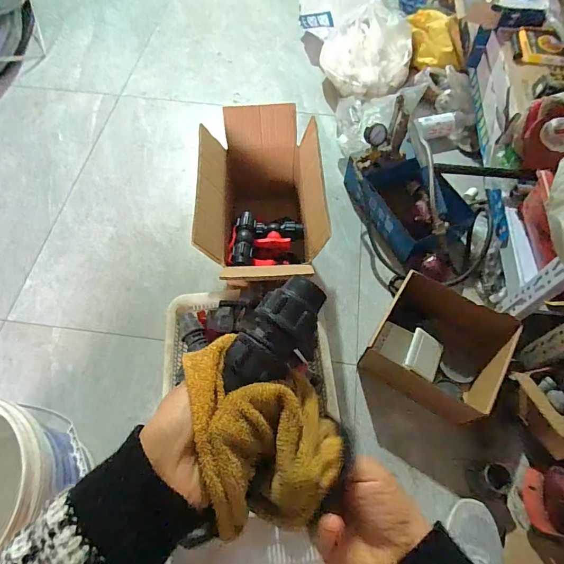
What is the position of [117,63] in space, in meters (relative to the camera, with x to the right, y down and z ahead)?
(-0.600, -0.797, 1.396)

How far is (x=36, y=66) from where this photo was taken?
1.394 meters

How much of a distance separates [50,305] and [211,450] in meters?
0.819

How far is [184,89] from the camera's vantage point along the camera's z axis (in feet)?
4.270

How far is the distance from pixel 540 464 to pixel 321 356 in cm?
45.9

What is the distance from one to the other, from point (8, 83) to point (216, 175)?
1105 mm

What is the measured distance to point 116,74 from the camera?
4.462 feet

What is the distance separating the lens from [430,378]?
0.798 m

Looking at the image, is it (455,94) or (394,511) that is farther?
(455,94)

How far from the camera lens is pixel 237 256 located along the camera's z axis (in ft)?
2.528

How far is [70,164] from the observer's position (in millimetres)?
1139

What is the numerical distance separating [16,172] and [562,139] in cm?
139.8

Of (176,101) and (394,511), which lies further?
(176,101)

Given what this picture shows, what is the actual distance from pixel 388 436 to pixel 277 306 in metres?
0.615

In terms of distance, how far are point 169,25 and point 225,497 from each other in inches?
70.14

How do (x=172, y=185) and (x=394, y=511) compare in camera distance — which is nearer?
(x=394, y=511)

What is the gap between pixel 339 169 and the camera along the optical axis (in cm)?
112.0

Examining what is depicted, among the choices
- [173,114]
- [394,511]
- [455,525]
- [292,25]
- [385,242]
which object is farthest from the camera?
[292,25]

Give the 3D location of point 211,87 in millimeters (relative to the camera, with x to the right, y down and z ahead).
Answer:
(-239, -658, 1294)

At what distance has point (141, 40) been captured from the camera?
4.825ft

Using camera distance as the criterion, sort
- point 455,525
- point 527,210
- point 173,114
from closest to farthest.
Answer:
point 455,525 → point 527,210 → point 173,114

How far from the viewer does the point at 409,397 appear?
79.0cm

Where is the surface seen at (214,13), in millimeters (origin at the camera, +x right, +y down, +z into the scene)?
(-278, -1108, 1579)
